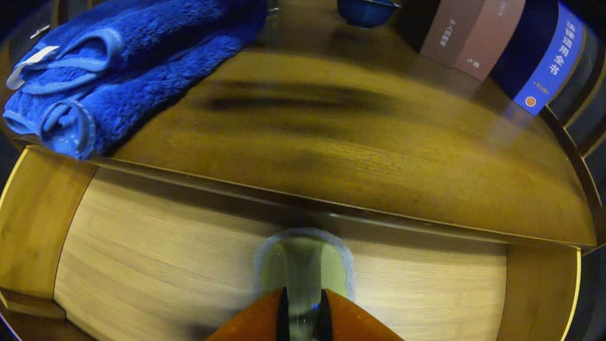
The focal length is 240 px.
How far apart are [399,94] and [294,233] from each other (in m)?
0.127

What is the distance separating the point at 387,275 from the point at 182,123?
0.181 m

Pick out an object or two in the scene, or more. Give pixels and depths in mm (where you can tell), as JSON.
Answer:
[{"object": "folded blue towel", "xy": [138, 62], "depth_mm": 78}, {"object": "clear glass", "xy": [305, 257]}, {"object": "drawer", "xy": [32, 224]}, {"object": "blue lidded bowl", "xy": [366, 5]}, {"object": "wooden countertop", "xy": [390, 159], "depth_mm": 94}]

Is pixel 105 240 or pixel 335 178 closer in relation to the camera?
pixel 335 178

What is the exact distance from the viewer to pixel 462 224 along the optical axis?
7.7 centimetres

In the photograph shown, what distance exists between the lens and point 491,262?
0.567 ft

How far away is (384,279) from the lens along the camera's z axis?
16.2 cm

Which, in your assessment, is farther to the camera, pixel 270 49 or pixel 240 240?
pixel 240 240

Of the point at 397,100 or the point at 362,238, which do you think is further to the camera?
the point at 362,238

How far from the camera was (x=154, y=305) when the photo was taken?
13.4cm

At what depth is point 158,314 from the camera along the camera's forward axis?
130 millimetres

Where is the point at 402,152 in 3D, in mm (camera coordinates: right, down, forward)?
(42, -10, 97)

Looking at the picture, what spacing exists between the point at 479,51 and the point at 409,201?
0.672 feet

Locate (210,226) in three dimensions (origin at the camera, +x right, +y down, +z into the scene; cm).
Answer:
(-7.4, 5.0, 17.9)

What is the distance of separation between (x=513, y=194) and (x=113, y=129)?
0.622 feet

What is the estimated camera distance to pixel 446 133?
0.110 metres

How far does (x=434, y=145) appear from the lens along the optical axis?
102 mm

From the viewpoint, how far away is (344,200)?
0.263 feet
